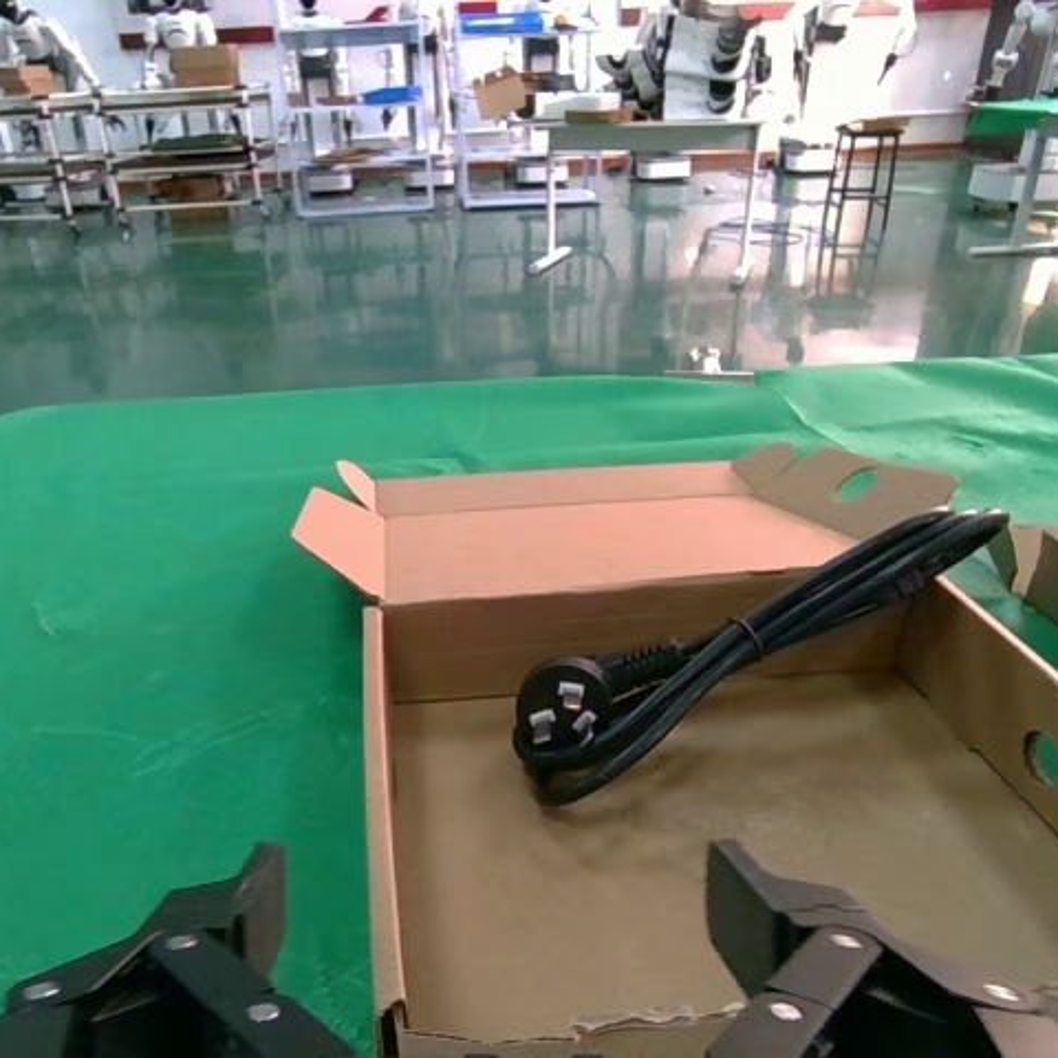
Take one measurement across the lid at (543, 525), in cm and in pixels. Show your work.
True span ≈ 30.8 cm
Opposite edges: (294, 537), (928, 508)
Span in pixels = √((928 − 294)² + (537 − 508)²) = 635 px
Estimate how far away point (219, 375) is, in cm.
281.6
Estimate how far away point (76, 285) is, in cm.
387.7
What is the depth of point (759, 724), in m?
0.37
